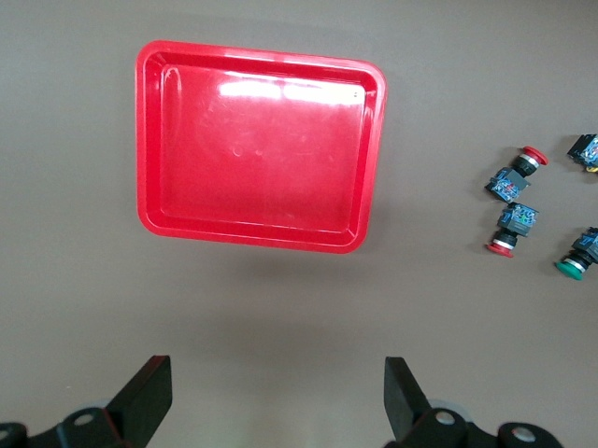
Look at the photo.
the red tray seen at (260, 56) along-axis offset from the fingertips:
13.0 in
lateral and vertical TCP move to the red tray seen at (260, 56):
left 1.8 in and up 10.2 in
